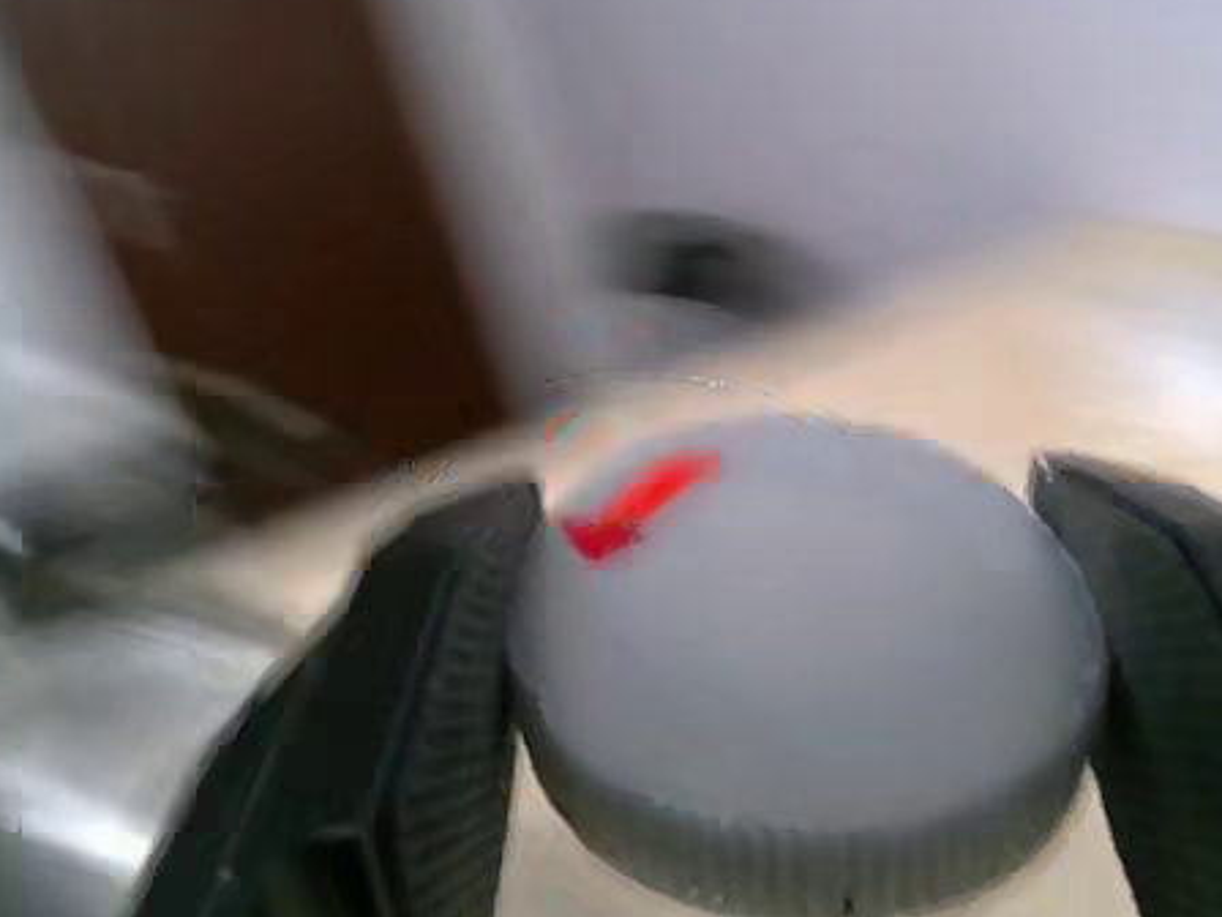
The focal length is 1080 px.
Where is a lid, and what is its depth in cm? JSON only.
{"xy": [803, 659], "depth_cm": 8.2}
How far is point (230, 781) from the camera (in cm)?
6.1
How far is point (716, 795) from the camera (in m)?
0.07
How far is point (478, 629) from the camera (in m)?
0.08
